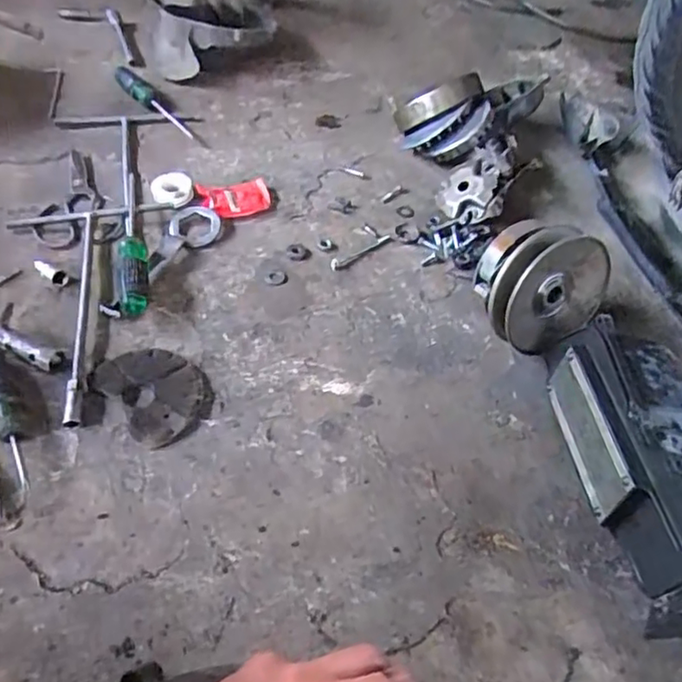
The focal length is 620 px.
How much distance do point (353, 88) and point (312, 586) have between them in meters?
0.84

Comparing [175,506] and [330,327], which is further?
[330,327]

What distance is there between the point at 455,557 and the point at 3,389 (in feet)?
1.41

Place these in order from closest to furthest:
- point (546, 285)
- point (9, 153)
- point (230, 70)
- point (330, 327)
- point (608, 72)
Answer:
point (546, 285) < point (330, 327) < point (9, 153) < point (230, 70) < point (608, 72)

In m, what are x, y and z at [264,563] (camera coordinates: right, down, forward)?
(-0.063, 0.184, 0.514)

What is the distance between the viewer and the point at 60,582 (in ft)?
1.62

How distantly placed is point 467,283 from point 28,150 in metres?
0.60

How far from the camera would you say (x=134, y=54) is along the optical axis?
1.03 meters

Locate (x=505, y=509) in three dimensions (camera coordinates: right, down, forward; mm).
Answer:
(147, 151, 557)

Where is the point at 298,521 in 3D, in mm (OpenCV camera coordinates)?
(-37, 156, 538)

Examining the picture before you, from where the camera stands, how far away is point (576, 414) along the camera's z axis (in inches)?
21.86

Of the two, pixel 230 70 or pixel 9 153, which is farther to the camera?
pixel 230 70

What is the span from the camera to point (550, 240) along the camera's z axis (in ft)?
1.98

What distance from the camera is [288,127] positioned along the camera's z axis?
3.127 ft

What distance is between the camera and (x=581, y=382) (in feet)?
1.85

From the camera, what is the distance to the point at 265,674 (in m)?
0.30

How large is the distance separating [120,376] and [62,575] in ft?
0.63

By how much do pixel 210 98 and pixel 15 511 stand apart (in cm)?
67.3

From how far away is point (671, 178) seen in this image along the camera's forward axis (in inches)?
33.37

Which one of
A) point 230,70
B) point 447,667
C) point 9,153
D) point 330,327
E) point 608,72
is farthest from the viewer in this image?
point 608,72

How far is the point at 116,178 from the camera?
0.85m

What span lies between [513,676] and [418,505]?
15.0 cm
